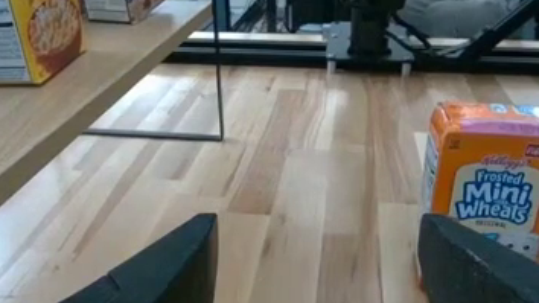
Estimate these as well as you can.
If you covered the right half of this photo with your hand, would most of the orange box at (x=501, y=148) still be visible?
1. no
2. yes
1.
If the camera pans steadily, which direction, left or right, makes the orange box at (x=501, y=148) drop out of view soonest?
1. right
2. left
2.
